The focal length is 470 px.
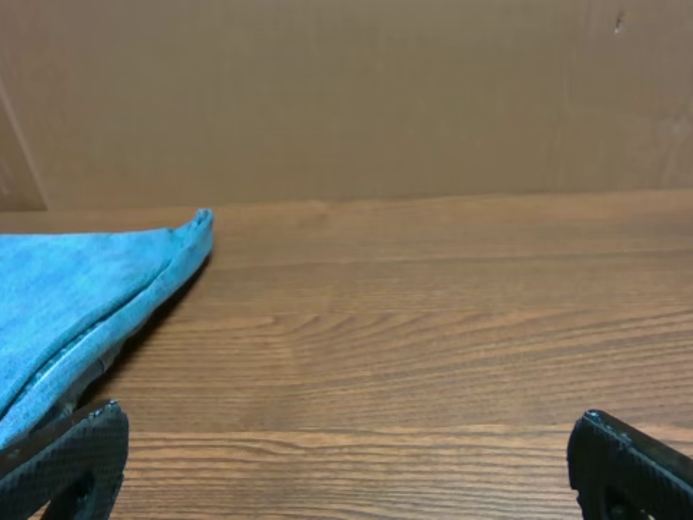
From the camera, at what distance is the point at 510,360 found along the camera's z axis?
34.5 centimetres

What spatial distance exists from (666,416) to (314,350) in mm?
243

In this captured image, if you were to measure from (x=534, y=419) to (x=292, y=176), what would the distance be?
1.392 ft

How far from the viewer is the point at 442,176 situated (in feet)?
1.979

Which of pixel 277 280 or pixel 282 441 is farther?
pixel 277 280

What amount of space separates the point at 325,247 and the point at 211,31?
277 millimetres

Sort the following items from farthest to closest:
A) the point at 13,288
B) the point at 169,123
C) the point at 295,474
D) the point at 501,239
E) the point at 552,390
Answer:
the point at 169,123 > the point at 501,239 > the point at 13,288 > the point at 552,390 > the point at 295,474

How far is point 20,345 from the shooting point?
32.1 centimetres

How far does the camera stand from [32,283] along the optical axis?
416mm

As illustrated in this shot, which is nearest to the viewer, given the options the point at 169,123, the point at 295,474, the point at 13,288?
the point at 295,474

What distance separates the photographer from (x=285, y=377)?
344mm

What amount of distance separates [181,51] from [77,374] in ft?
1.290

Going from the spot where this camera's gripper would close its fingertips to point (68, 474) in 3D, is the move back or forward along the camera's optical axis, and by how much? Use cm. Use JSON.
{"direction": "back", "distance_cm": 1.8}

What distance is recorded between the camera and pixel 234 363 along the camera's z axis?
0.361m

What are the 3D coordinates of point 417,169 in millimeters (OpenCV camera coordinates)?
(92, -116, 600)

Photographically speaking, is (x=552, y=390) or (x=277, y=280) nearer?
(x=552, y=390)

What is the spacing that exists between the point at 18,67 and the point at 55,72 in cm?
4.4

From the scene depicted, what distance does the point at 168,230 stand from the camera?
0.491 metres

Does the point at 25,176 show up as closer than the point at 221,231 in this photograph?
No

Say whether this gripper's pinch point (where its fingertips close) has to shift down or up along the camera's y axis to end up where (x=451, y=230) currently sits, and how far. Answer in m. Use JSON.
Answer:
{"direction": "up", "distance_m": 0.068}

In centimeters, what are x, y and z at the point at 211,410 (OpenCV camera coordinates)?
(-9.2, 10.3, 32.0)

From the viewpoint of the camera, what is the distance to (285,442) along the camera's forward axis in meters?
0.294

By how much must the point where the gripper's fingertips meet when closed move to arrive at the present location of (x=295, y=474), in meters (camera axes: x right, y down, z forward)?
(-0.031, 0.092, 0.179)

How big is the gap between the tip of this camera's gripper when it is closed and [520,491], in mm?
209

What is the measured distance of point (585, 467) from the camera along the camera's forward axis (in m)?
0.089

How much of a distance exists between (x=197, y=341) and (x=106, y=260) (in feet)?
0.474

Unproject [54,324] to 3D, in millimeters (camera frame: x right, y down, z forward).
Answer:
(-213, 47, 343)
